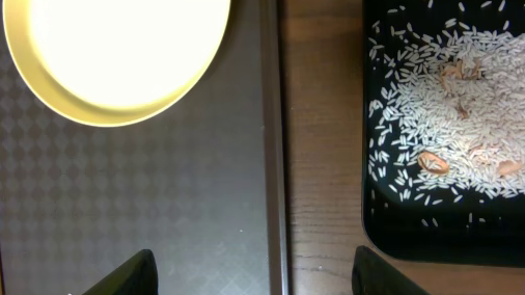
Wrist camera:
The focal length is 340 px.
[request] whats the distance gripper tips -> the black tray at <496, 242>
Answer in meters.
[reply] 0.204
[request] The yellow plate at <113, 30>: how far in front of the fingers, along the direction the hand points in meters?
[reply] 0.208
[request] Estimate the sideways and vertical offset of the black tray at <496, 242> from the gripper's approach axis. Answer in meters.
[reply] right: 0.161 and down: 0.071
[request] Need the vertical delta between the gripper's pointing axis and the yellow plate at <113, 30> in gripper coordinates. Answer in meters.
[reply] up: 0.050
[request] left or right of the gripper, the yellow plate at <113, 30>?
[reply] left
